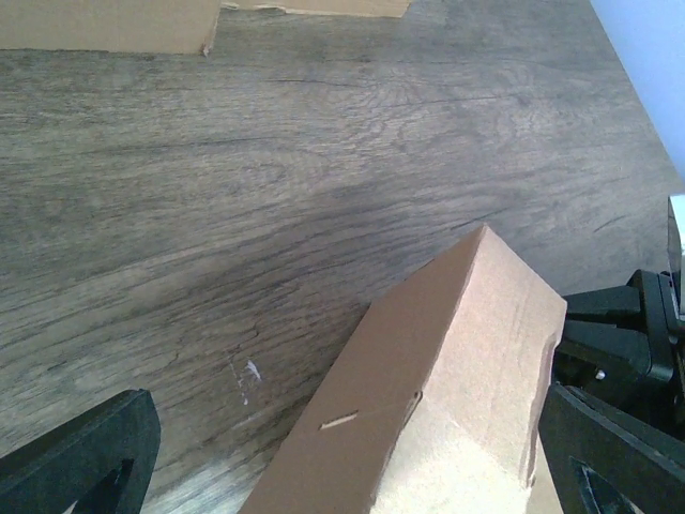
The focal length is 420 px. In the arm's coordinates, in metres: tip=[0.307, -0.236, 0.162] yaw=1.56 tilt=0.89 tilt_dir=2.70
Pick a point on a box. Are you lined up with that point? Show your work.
Box: pixel (420, 422)
Going straight down, the gripper lands at: (221, 413)
Error right in the picture ≈ 0.037 m
Error up in the picture ≈ -0.004 m
Picture right, in the arm's axes = (cos(yaw), sin(yaw)) = (cos(1.56), sin(1.56)) = (0.011, 1.000)
Picture up, in the arm's axes = (-sin(yaw), cos(yaw)) = (-1.000, 0.011)
Move = error right * picture right + error up * picture up = 0.037 * (0.011, 1.000) + (-0.004) * (-1.000, 0.011) = (0.004, 0.037) m
New position = tip + move = (0.307, -0.236) + (0.004, 0.037) = (0.311, -0.199) m
Length of the move = sqrt(0.004^2 + 0.037^2) = 0.037 m
Lined up (within 0.02 m)? 0.037 >= 0.02, so no
